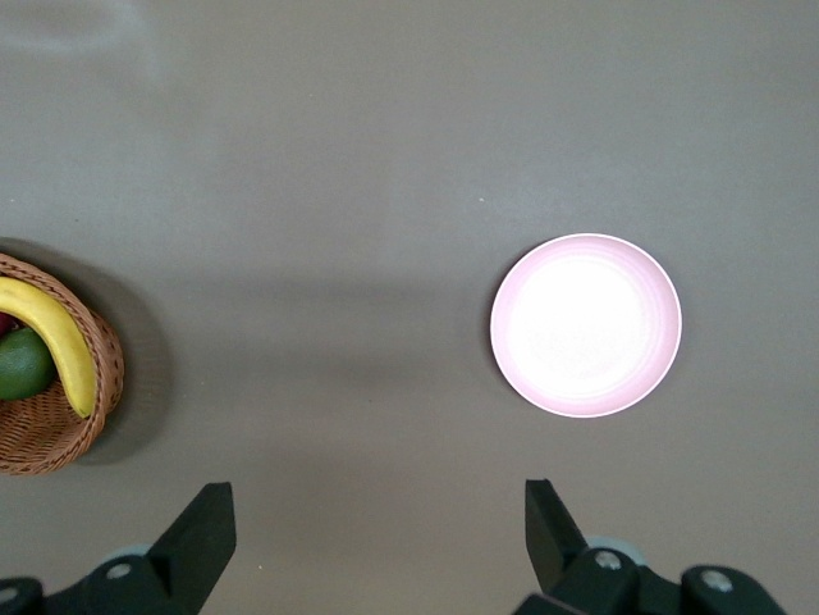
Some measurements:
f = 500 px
Please work out how wide the pink plate is. Report lengths in cm.
19.9 cm

Compute the depth of the basket in camera coordinates. Report lengths in cm.
60.1 cm

How far from the camera would you say the pink plate is? Report lengths in cm.
53.9 cm

